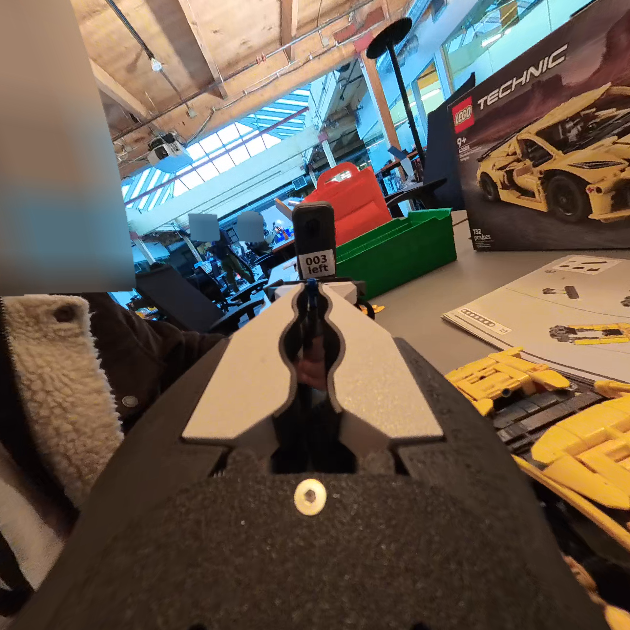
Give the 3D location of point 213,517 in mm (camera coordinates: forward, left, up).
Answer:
(47, 18, -36)

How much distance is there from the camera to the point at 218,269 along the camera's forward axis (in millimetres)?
4832

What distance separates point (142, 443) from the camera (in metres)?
0.063

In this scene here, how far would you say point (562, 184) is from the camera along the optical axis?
0.352m

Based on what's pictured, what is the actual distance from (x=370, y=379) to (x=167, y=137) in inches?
204.54

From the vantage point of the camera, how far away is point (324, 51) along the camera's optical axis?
159.94 inches

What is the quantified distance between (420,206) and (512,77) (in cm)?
349.4

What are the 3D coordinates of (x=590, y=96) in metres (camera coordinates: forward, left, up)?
(0.295, -0.307, 0.244)

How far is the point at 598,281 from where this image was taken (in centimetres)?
29.5

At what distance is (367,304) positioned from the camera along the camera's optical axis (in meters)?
0.238

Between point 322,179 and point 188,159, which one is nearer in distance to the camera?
point 322,179

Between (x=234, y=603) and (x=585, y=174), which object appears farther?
(x=585, y=174)

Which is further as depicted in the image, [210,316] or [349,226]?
[210,316]

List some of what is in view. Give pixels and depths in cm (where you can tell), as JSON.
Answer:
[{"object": "green bin", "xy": [392, 252], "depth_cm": 52.1}, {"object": "blue pin", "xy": [311, 283]}]

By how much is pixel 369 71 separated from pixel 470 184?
5.354 meters

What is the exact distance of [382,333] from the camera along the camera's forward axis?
0.320ft

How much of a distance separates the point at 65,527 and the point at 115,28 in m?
4.515

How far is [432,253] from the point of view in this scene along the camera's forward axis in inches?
20.88
